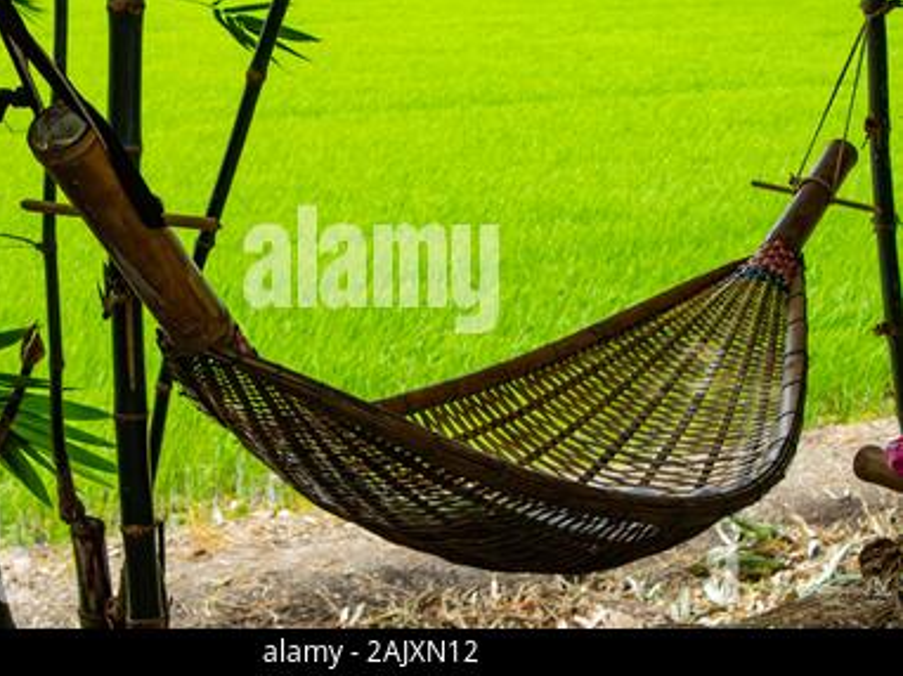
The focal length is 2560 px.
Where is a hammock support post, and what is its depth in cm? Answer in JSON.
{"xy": [131, 235], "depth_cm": 427.2}
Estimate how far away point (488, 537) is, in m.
5.22
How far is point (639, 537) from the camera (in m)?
5.36
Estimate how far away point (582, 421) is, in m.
6.35
